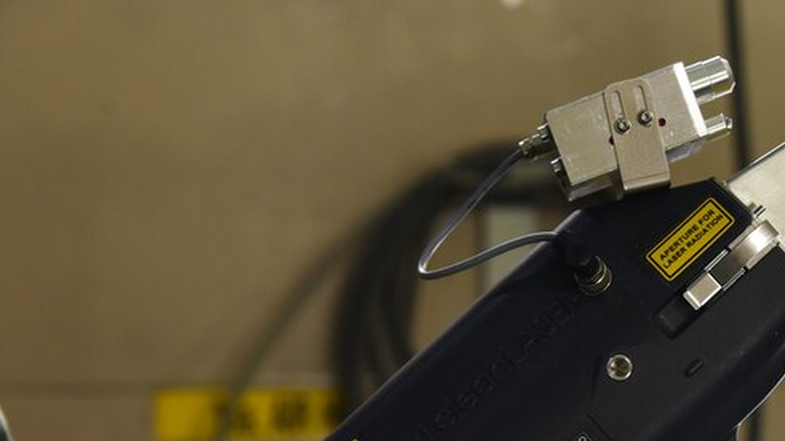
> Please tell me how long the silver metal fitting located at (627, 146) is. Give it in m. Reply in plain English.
Roughly 0.09m at its longest.
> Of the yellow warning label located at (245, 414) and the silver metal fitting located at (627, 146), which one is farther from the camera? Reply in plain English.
The farther one is the yellow warning label.
